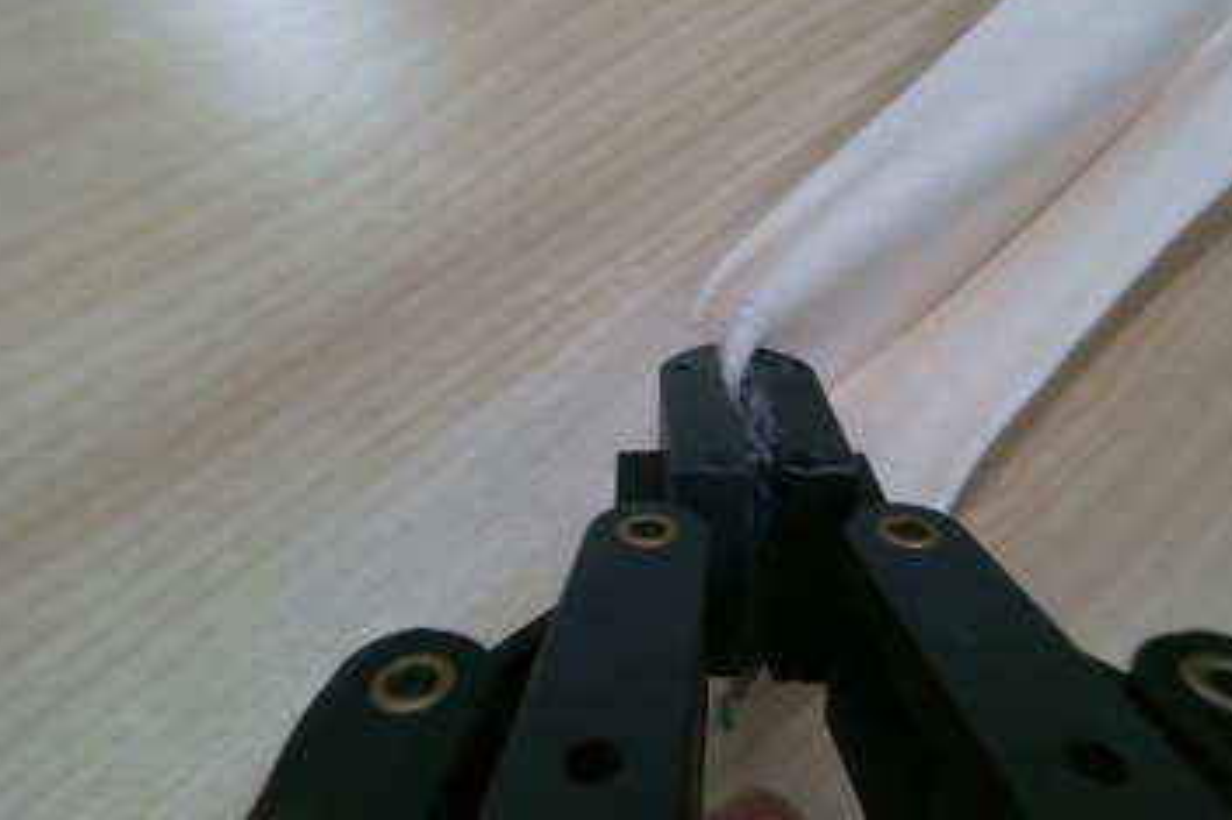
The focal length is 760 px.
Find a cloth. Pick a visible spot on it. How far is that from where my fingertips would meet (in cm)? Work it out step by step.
Where the fingertips would meet: pixel (721, 452), depth ≈ 11.4 cm
Cloth: pixel (930, 270), depth ≈ 12.2 cm
Ahead = object depth − fingertip depth = 12.2 − 11.4 = 0.8 cm
Right of the fingertips ≈ 3.5 cm
Down from the fingertips ≈ -2.9 cm
Distance = √(ahead² + right² + down²) = √(0.8² + 3.5² + (-2.9)²) = 4.6 cm
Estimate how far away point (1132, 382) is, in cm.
13.5
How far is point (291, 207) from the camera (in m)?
0.137
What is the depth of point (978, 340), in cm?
11.8
